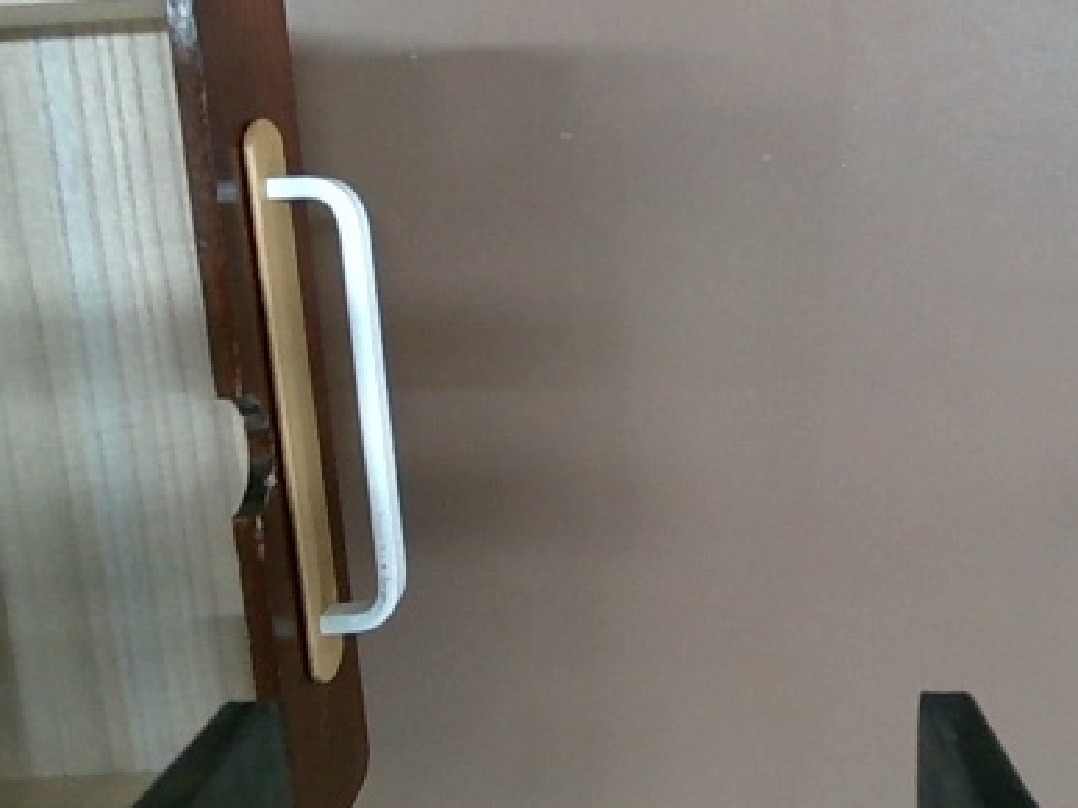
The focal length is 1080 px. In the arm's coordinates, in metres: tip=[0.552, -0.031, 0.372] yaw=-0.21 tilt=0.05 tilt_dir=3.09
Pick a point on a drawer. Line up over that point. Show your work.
Drawer: pixel (40, 442)
Where the gripper would land: (680, 291)
Offset right in the picture ~ -0.250 m
Offset up in the picture ~ -0.039 m
Picture right, in the arm's axes = (cos(yaw), sin(yaw)) = (cos(-0.21), sin(-0.21)) = (0.978, -0.208)
Picture up, in the arm's axes = (-sin(yaw), cos(yaw)) = (0.208, 0.978)
Move = offset right * picture right + offset up * picture up = -0.250 * (0.978, -0.208) + (-0.039) * (0.208, 0.978) = (-0.253, 0.014) m
Target = tip + move = (0.552, -0.031) + (-0.253, 0.014) = (0.299, -0.017) m
Distance to move = sqrt((-0.253)**2 + 0.014**2) = 0.253 m
Lined up before moving (within 0.02 m)? 0.253 >= 0.02, so no
